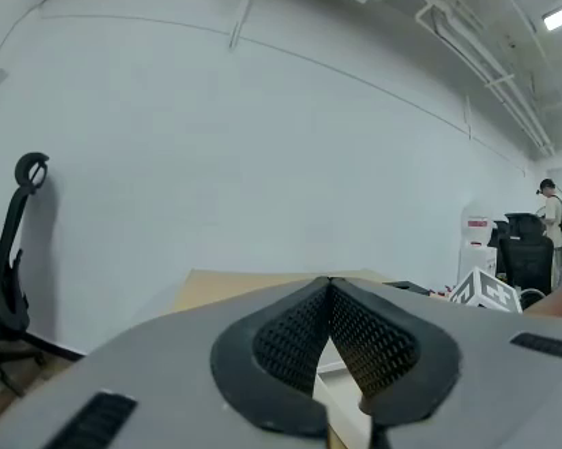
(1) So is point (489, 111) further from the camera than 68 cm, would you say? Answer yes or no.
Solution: yes
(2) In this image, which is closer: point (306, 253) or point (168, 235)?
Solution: It looks like point (168, 235) is nearer.
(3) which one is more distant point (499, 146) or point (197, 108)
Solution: Point (499, 146) is further.
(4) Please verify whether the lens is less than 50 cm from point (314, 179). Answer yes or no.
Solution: no
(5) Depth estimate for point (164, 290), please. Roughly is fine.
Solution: Around 102 cm.
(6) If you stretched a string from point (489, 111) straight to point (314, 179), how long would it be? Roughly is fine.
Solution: Roughly 294 cm in a straight line.
